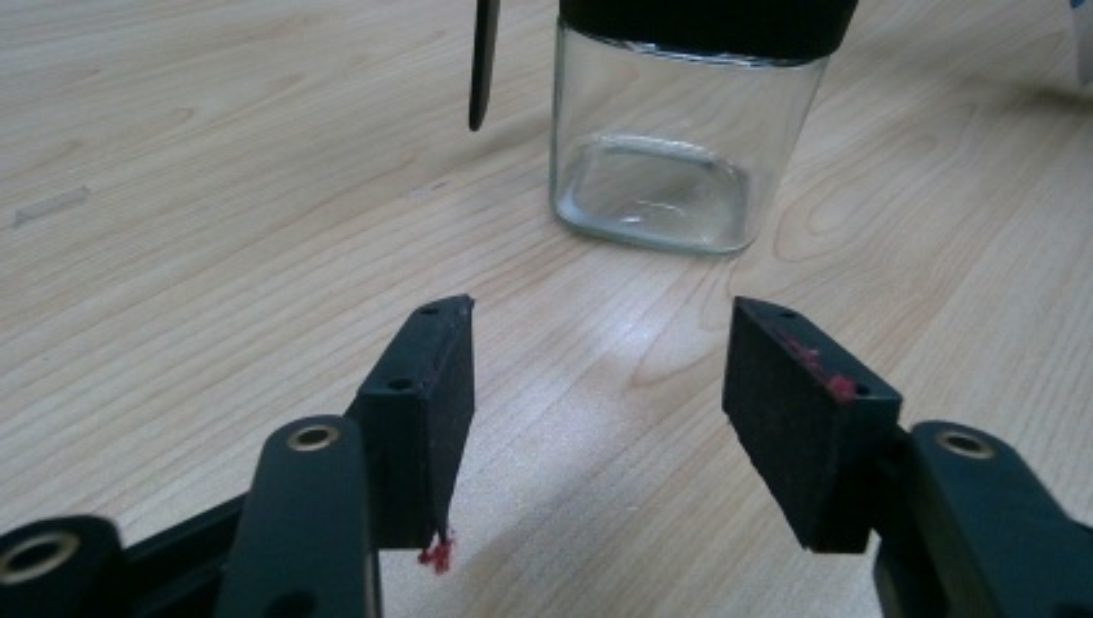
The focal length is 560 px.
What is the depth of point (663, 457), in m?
0.136
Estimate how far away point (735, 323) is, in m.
0.097
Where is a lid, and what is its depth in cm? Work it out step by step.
Location: (764, 29)
Edges: (583, 30), (844, 30)
Size in pixels = 844 − 583 = 261 px
Real size ≈ 6.2 cm
Depth = focal length × real size / size in pixels = 560 × 6.2 / 261 = 13.3 cm
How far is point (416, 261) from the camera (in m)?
0.179
